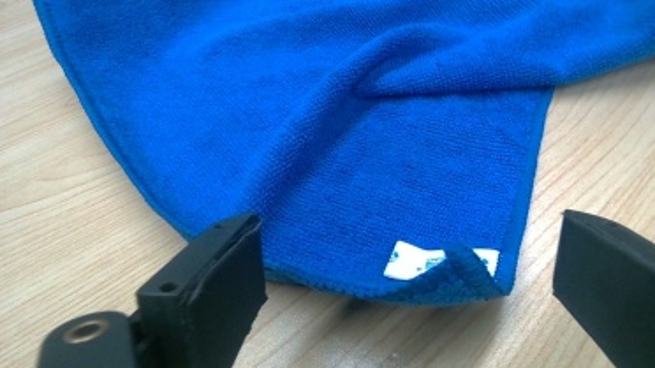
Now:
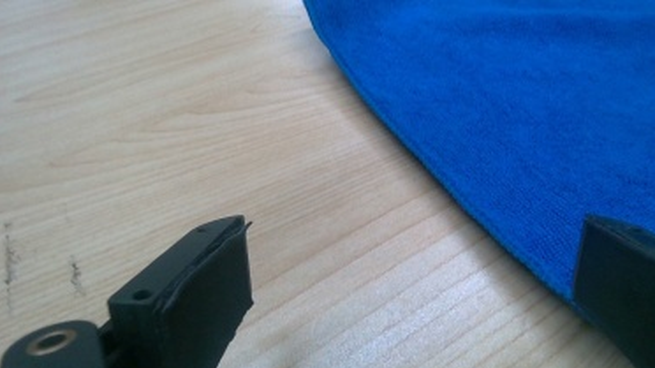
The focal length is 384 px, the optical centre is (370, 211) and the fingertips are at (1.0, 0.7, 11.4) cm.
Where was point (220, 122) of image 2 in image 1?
[2, 223]
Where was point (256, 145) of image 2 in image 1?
[36, 245]
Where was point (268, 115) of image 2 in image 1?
[59, 205]
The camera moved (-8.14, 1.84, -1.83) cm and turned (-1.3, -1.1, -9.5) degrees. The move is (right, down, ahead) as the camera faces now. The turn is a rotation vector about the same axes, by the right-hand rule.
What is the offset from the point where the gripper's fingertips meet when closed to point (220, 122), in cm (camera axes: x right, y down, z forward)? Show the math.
In image 1: (2, 223)
Lens distortion: small
Corrected for the turn = (2, 223) rotated by (1.3, 1.1, 9.5) degrees = (19, 155)
Disparity in x = 19 - 220 = -201 px
Pixels from centre = 19 - 370 = -351 px
Depth = (focal length * move right - pixels from centre * move ahead) / disparity = (384 * (-8.14) - (-351) * (-1.83)) / (-201) = (-3125.76 - 642.33) / (-201) = -3768.09 / (-201) = 18.7 cm
Right of the camera = (x - centre x) * depth / focal length = (220 - 370) * 18.7 / 384 = -7.3 cm
Down from the camera = (y - centre y) * depth / focal length = (122 - 211) * 18.7 / 384 = -4.3 cm
From the fingertips = (right, down, depth) - fingertips = (-7.3, -4.3, 18.7) - (1.0, 0.7, 11.4) = (-8.3, -5.0, 7.3) cm
Would the fingertips close on that exact spot? no
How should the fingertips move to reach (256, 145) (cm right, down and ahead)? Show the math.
In image 1: (36, 245)
Lens distortion: small
Corrected for the turn = (36, 245) rotated by (1.3, 1.1, 9.5) degrees = (48, 182)
Disparity in x = 48 - 256 = -208 px
Pixels from centre = 48 - 370 = -322 px
Depth = (focal length * move right - pixels from centre * move ahead) / disparity = (384 * (-8.14) - (-322) * (-1.83)) / (-208) = (-3125.76 - 589.26) / (-208) = -3715.02 / (-208) = 17.9 cm
Right of the camera = (x - centre x) * depth / focal length = (256 - 370) * 17.9 / 384 = -5.3 cm
Down from the camera = (y - centre y) * depth / focal length = (145 - 211) * 17.9 / 384 = -3.1 cm
From the fingertips = (right, down, depth) - fingertips = (-5.3, -3.1, 17.9) - (1.0, 0.7, 11.4) = (-6.3, -3.8, 6.5) cm
Would the fingertips close on that exact spot? no
